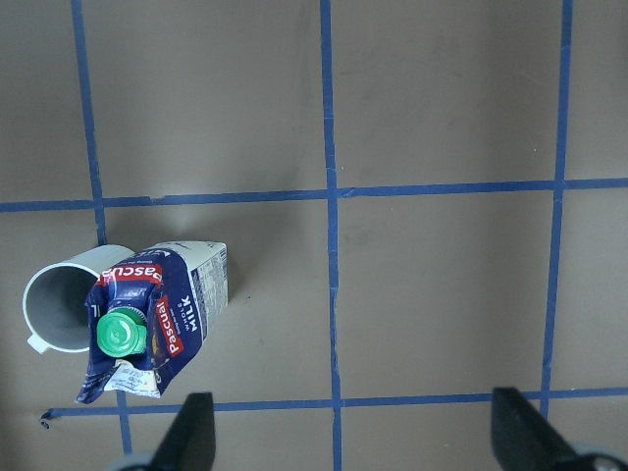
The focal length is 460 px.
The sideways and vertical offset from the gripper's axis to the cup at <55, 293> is 26.4 centimeters left and 2.9 centimeters down.
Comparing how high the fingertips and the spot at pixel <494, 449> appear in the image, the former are higher.
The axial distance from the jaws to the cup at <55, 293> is 27.7 centimeters.
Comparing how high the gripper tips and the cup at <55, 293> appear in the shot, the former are lower.
